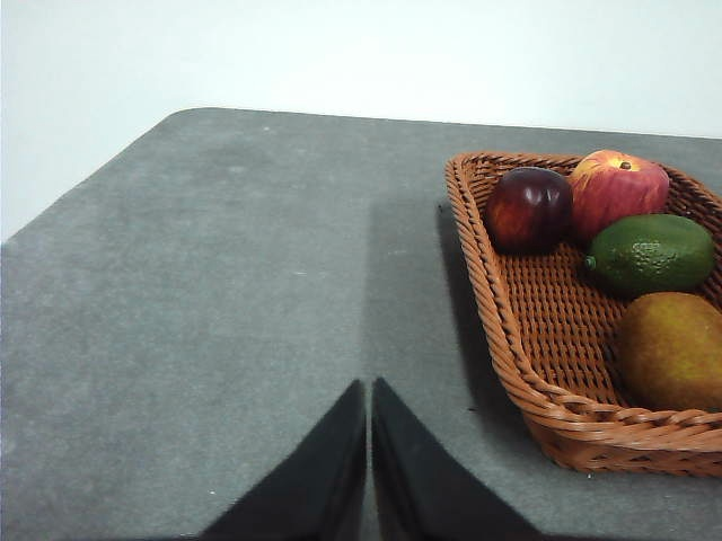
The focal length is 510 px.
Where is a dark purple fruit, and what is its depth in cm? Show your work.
Position in the image: (528, 210)
Opposite edges: (528, 167), (528, 254)
Size in the image = 254 - 167 = 87 px
True size: about 6.3 cm
Distance from the camera = focal length * true size / size in the image = 510 * 6.3 / 87 = 36.9 cm
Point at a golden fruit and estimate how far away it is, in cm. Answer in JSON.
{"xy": [674, 352], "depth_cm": 24.1}
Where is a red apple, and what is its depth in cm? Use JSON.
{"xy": [618, 188], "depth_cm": 35.7}
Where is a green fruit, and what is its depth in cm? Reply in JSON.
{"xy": [652, 255], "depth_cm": 31.8}
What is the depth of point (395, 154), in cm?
59.2
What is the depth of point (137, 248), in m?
0.389
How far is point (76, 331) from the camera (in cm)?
30.5
